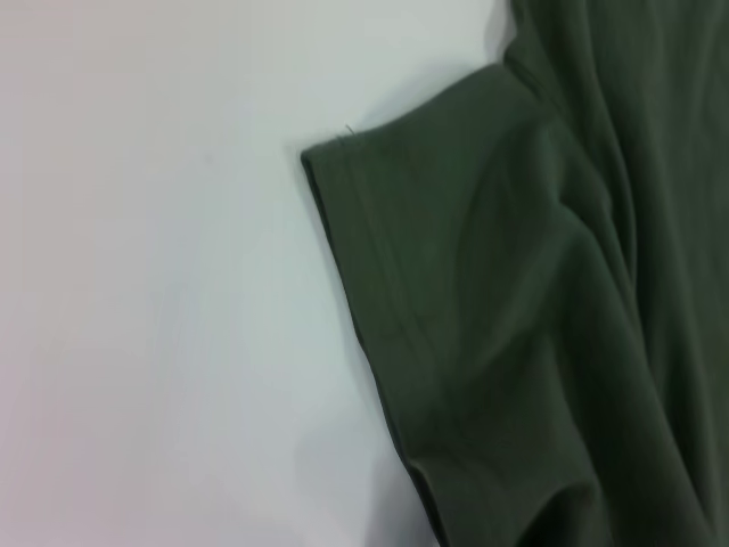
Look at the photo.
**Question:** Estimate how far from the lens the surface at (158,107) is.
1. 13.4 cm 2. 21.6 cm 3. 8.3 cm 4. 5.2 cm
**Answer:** 2

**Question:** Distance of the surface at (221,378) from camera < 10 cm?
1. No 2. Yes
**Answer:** 1

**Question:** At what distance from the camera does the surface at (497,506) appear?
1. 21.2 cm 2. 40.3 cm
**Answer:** 1

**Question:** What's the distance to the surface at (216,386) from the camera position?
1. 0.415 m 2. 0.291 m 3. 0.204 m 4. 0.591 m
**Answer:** 3

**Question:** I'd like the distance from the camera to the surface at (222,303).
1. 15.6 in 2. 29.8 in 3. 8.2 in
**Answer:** 3

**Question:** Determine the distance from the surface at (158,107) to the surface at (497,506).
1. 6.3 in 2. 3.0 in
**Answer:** 1

